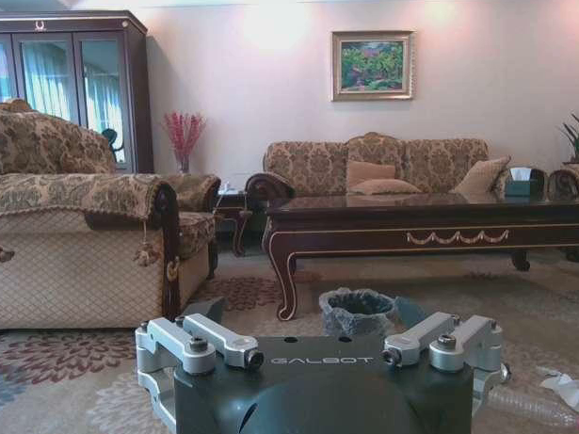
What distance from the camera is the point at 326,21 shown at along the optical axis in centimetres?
360.1

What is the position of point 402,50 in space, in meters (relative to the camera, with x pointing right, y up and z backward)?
(1.104, 1.629, -3.614)

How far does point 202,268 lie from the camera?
216.1 centimetres

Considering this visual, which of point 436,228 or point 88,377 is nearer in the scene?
point 88,377

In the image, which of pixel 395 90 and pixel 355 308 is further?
pixel 395 90

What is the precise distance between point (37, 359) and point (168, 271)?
0.555 meters

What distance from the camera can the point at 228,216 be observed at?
294.6 cm

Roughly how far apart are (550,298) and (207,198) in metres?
1.933

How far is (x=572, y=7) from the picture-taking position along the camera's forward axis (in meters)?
3.581

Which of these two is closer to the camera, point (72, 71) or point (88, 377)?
point (88, 377)

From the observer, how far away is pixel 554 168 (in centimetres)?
364.5

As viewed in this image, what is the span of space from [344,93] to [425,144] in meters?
0.931

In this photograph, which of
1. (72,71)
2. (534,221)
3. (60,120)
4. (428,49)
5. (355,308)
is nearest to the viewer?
(355,308)

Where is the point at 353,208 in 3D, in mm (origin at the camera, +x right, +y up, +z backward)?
(277, 36, -1608)

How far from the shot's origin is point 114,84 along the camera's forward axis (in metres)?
3.323

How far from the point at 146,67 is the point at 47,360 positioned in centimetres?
303.7

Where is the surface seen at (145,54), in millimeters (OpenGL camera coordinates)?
(-1396, 1578, -3587)

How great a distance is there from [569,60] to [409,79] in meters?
1.584

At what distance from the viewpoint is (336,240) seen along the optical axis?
164.7cm

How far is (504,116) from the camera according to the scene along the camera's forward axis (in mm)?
3678

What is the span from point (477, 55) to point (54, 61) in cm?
397.1

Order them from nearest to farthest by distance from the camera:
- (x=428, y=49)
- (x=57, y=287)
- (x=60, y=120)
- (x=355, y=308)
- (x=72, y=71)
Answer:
(x=355, y=308) < (x=57, y=287) < (x=60, y=120) < (x=72, y=71) < (x=428, y=49)

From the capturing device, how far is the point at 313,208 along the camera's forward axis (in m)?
1.621
